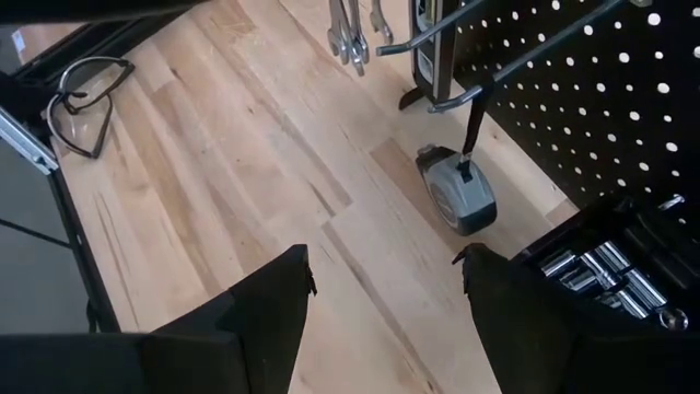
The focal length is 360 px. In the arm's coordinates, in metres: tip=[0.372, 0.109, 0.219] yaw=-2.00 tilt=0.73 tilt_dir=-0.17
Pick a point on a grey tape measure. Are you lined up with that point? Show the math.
Grey tape measure: at (459, 192)
Where the gripper would land if it went straight down: (425, 301)
Error right in the picture ~ 0.031 m
Error up in the picture ~ 0.062 m
Picture right, in the arm's axes = (cos(yaw), sin(yaw)) = (cos(-2.00), sin(-2.00)) = (-0.416, -0.909)
Picture up, in the arm's axes = (-sin(yaw), cos(yaw)) = (0.909, -0.416)
Move = error right * picture right + error up * picture up = 0.031 * (-0.416, -0.909) + 0.062 * (0.909, -0.416) = (0.043, -0.054) m
Target = tip + move = (0.372, 0.109) + (0.043, -0.054) = (0.415, 0.055) m
Distance to move = sqrt(0.043**2 + (-0.054)**2) = 0.069 m
Lined up (within 0.02 m)? 0.069 >= 0.02, so no
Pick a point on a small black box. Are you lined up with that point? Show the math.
Small black box: at (613, 268)
Where the gripper would land if it went straight down: (425, 301)
Error right in the picture ~ 0.132 m
Error up in the picture ~ 0.016 m
Picture right, in the arm's axes = (cos(yaw), sin(yaw)) = (cos(-2.00), sin(-2.00)) = (-0.416, -0.909)
Picture up, in the arm's axes = (-sin(yaw), cos(yaw)) = (0.909, -0.416)
Move = error right * picture right + error up * picture up = 0.132 * (-0.416, -0.909) + 0.016 * (0.909, -0.416) = (-0.040, -0.127) m
Target = tip + move = (0.372, 0.109) + (-0.040, -0.127) = (0.332, -0.018) m
Distance to move = sqrt((-0.040)**2 + (-0.127)**2) = 0.133 m
Lined up (within 0.02 m)? 0.133 >= 0.02, so no
